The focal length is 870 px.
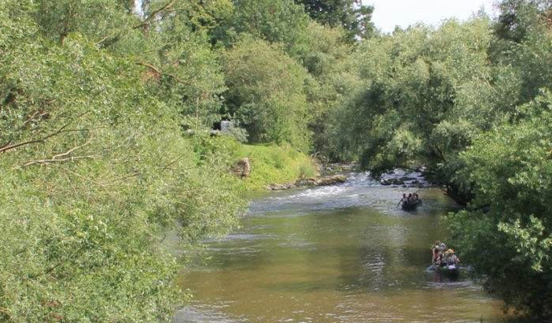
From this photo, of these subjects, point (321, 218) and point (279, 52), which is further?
point (279, 52)

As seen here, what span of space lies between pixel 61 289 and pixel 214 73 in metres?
17.5

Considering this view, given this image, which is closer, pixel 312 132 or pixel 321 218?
pixel 321 218

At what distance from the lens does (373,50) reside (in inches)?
2156

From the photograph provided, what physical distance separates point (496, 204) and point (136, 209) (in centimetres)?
781

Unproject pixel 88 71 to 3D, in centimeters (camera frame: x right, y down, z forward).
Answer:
(-391, -187, 1793)

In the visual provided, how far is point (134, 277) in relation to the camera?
17949mm

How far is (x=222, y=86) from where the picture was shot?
3492cm

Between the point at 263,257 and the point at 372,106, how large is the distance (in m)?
16.0

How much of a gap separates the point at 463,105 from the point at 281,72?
2868cm

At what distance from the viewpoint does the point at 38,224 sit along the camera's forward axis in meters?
15.3

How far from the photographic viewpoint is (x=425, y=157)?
1700 inches

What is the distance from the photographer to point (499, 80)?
3293 centimetres

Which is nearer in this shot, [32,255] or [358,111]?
[32,255]

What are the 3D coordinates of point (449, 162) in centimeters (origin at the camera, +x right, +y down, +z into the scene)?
(720, 7, 3736)

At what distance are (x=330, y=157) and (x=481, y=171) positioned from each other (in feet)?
162

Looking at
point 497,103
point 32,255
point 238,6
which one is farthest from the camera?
point 238,6

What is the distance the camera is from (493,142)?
2170cm

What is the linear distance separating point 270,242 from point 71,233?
20.7 metres

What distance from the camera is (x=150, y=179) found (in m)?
19.7

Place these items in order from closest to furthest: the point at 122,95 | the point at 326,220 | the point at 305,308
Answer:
the point at 122,95 < the point at 305,308 < the point at 326,220

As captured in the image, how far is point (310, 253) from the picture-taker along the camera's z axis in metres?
34.3

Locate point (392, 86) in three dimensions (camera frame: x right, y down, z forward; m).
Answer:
(5.71, -3.70, 43.98)
